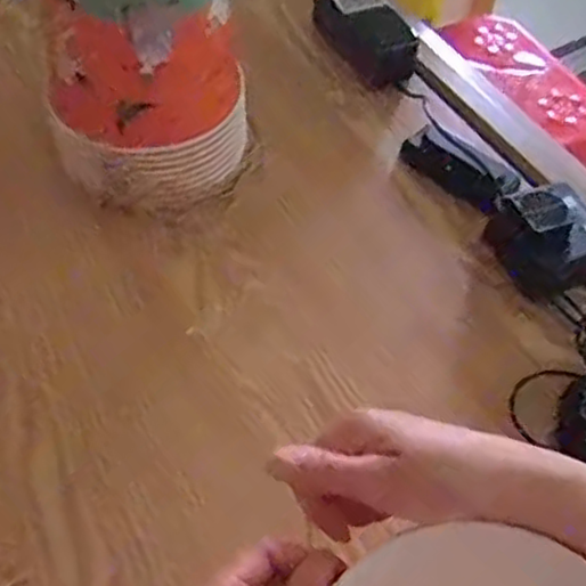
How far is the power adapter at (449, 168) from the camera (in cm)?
69.6
